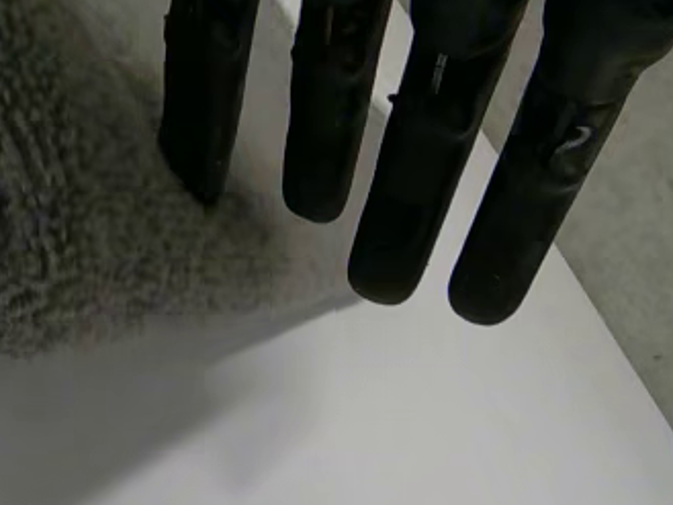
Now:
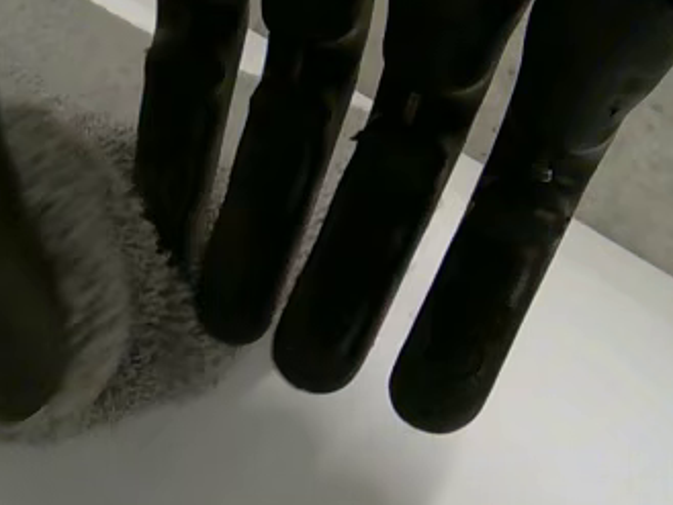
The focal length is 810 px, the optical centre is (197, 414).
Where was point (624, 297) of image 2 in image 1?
[559, 348]
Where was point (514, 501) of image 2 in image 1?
out of view
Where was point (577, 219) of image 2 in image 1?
[560, 251]
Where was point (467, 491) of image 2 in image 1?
[344, 504]
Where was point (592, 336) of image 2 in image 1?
[511, 382]
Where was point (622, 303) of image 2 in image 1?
[554, 354]
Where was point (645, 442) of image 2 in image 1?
[502, 497]
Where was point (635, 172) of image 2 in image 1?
[626, 232]
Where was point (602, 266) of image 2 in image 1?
[556, 309]
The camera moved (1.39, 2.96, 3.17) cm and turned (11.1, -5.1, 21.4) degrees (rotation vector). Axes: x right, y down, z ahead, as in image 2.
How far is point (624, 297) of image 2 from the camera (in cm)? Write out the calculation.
In image 1: (559, 348)
Lens distortion: small
Corrected for the turn = (559, 348) rotated by (-11.1, 5.1, -21.4) degrees = (620, 357)
Parallax in y = 357 - 297 = 60 px
Pixels from centre = 357 - 414 = -57 px
Depth = (focal length × move down - pixels from centre × move ahead) / parallax = (810 × 2.96 - (-57) × 3.17) / 60 = (2397.6 - (-180.69)) / 60 = 2578.29 / 60 = 43.0 cm
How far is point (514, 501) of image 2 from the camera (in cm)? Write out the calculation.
In image 1: out of view, so can't triangulate
Depth ≈ 19.1 cm
